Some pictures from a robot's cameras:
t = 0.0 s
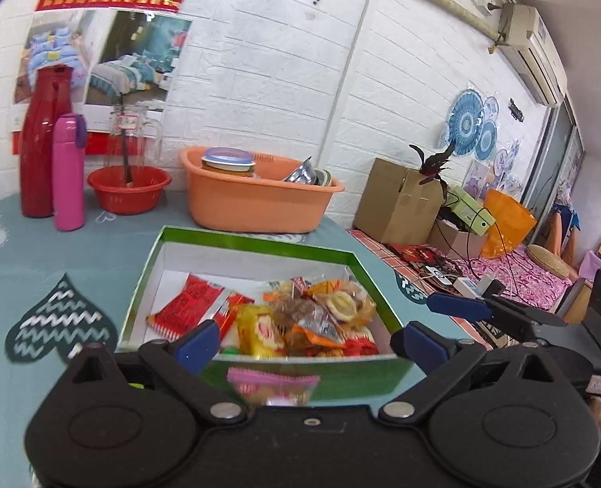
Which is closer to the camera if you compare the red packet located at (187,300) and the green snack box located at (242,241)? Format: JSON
{"estimate": "red packet"}
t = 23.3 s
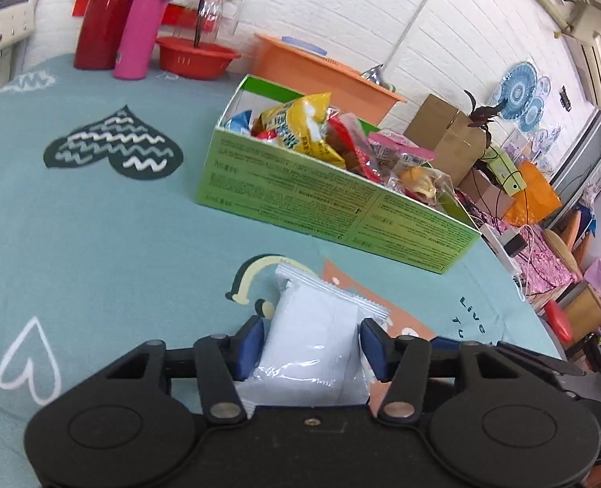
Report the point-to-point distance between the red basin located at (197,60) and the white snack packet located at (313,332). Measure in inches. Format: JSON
{"estimate_in": 20.3}
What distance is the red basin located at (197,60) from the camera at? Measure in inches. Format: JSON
{"estimate_in": 17.1}
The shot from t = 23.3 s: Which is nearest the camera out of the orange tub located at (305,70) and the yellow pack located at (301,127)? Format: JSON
{"estimate": "yellow pack"}
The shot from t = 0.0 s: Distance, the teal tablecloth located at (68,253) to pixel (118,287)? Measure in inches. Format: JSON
{"estimate_in": 5.1}
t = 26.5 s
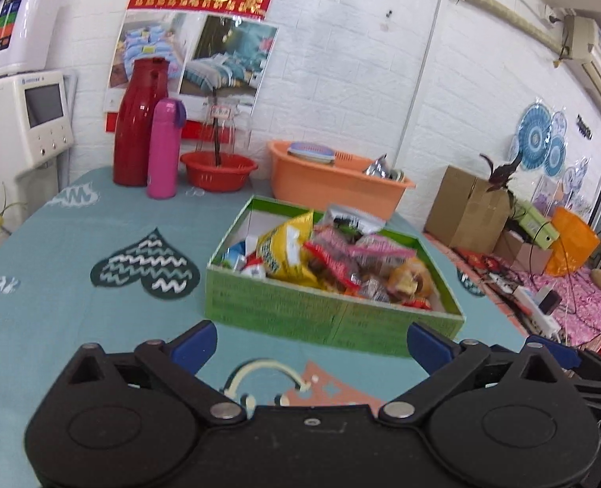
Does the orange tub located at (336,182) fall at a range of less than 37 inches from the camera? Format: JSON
{"estimate": true}
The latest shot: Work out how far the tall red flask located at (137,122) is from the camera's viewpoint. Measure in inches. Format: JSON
{"estimate_in": 20.3}
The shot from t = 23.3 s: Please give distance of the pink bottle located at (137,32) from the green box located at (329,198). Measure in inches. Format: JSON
{"estimate_in": 16.7}
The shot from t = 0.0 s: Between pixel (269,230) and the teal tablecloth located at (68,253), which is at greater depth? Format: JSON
{"estimate": "pixel (269,230)"}
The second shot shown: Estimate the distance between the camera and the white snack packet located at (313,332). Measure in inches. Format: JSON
{"estimate_in": 5.6}
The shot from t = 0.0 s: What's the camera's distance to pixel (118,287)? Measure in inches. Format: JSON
{"estimate_in": 12.8}
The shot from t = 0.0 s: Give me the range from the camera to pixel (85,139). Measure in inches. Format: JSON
{"estimate_in": 13.9}
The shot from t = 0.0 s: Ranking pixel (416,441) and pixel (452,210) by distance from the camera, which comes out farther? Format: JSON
{"estimate": "pixel (452,210)"}
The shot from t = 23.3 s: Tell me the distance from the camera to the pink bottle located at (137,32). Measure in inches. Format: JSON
{"estimate_in": 12.6}
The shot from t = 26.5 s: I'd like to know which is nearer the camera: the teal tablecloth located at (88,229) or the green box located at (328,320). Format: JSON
{"estimate": "green box"}
